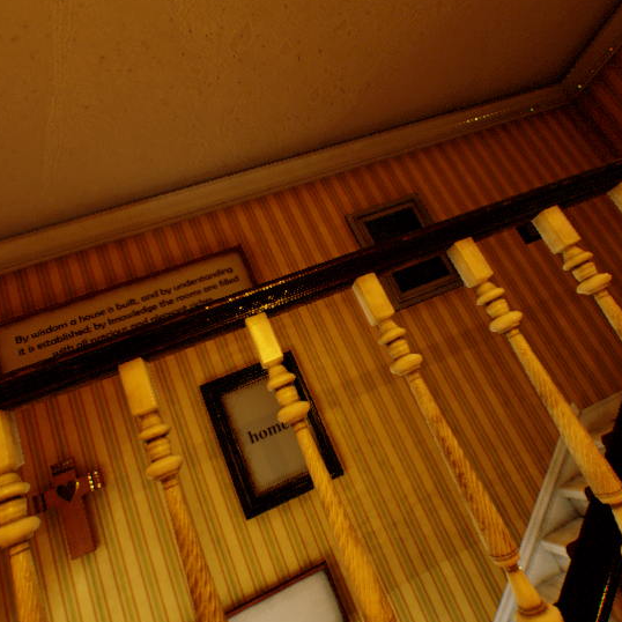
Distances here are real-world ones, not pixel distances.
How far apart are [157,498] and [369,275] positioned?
232 cm

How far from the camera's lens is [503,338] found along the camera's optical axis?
10.6 ft

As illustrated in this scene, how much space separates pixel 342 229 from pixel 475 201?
1.38 metres

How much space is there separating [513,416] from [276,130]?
3.03 meters

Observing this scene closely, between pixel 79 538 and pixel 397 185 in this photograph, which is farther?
pixel 397 185

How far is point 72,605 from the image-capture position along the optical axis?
218 centimetres

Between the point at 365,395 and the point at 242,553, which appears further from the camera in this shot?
the point at 365,395

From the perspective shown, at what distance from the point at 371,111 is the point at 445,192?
1033 millimetres

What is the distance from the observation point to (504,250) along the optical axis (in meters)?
3.56

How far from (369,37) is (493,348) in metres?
2.57

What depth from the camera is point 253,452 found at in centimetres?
263

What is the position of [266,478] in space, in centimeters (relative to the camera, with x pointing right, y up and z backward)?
(-32, -120, -258)

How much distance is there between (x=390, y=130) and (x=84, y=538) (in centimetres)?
425

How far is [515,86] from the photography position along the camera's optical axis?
13.3ft

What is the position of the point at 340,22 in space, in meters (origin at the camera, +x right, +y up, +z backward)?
(0.19, 1.91, -2.61)

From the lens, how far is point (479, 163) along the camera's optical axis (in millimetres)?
3922

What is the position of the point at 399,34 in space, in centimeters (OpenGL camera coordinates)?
(64, 203, -289)

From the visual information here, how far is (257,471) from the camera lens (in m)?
2.59

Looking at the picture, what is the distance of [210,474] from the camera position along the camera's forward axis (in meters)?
2.56

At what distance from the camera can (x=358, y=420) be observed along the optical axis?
111 inches

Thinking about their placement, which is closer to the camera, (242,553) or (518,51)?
(242,553)

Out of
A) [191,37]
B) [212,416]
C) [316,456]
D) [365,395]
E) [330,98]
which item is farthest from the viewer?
[330,98]

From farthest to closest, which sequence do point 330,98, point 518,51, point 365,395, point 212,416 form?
point 518,51, point 330,98, point 365,395, point 212,416
